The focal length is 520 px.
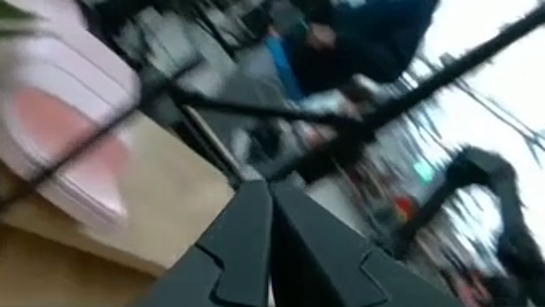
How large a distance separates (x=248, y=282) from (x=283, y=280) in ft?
0.08

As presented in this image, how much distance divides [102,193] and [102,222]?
0.060 ft

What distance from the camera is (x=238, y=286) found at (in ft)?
0.21

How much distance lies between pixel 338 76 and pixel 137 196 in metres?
1.97

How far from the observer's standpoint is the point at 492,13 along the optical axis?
147.97 inches

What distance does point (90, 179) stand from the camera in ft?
1.02

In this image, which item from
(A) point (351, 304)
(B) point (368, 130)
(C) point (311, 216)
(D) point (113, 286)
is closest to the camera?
(A) point (351, 304)

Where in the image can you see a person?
[404, 0]

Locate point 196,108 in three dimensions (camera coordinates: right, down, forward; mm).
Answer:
(-123, -73, 832)

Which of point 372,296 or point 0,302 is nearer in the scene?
point 372,296

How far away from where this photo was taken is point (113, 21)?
71.3 cm

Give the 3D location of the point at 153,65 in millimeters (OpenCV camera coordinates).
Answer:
(-176, -130, 750)

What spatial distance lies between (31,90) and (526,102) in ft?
13.79

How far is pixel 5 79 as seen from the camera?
28.8 cm

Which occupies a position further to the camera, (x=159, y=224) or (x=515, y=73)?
(x=515, y=73)

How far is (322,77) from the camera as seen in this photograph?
2333 mm

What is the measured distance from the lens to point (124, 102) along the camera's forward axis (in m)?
0.35

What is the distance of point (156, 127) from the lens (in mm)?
577
